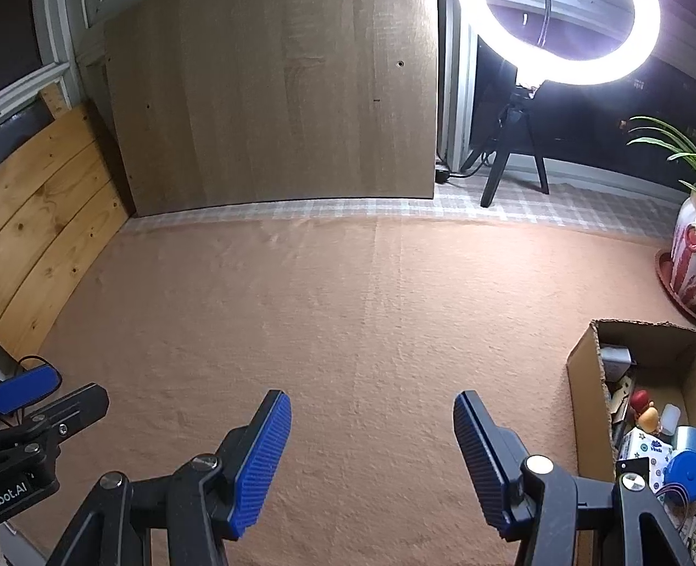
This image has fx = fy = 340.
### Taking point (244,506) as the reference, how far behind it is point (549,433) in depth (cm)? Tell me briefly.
My estimate is 16.5 centimeters.

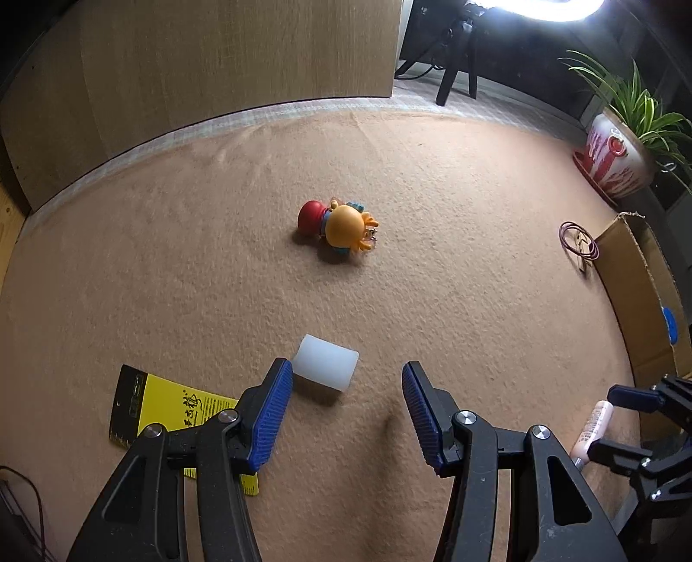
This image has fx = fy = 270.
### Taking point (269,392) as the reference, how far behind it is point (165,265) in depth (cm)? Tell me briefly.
My estimate is 6.5 centimeters.

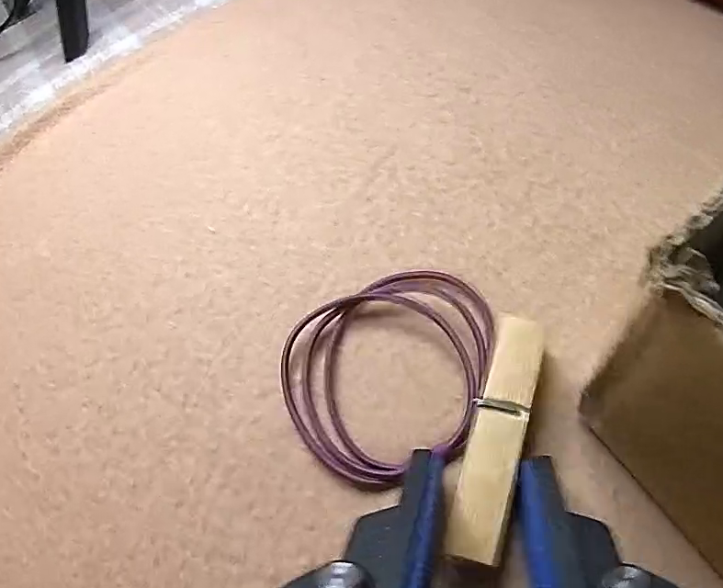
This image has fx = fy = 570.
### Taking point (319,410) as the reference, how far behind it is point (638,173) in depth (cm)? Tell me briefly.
My estimate is 3.2 centimeters.

